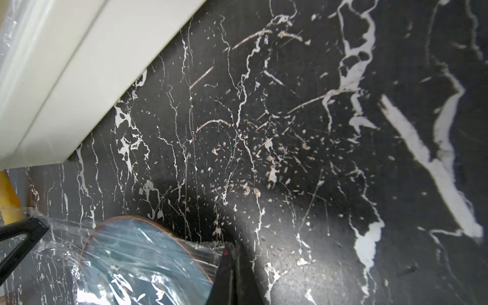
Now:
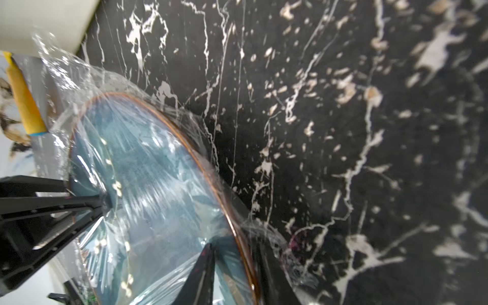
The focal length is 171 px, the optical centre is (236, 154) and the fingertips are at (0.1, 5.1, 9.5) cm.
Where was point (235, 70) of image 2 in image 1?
[193, 177]
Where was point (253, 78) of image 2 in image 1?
[203, 181]
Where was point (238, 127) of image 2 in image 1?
[199, 208]
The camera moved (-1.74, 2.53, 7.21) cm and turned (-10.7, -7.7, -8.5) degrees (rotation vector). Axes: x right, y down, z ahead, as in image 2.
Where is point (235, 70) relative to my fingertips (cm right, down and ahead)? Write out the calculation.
Match in image 1: (193, 177)
Lens distortion: small, but non-square pixels can throw off triangulation
Depth by eye ≈ 8.8 cm
Right of the camera ≈ -0.1 cm
Down from the camera ≈ -4.0 cm
Offset = (right, down, depth) - fingertips = (-0.1, -4.0, 8.8) - (0.1, 5.1, 9.5) = (-0.2, -9.1, -0.7) cm
Is that point where the fingertips would close? no
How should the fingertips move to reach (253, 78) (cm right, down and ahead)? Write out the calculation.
Match in image 1: (203, 181)
Lens distortion: small, but non-square pixels can throw off triangulation
Depth by eye ≈ 8.4 cm
Right of the camera ≈ 0.8 cm
Down from the camera ≈ -3.5 cm
Offset = (right, down, depth) - fingertips = (0.8, -3.5, 8.4) - (0.1, 5.1, 9.5) = (0.7, -8.6, -1.1) cm
Is that point where the fingertips would close? no
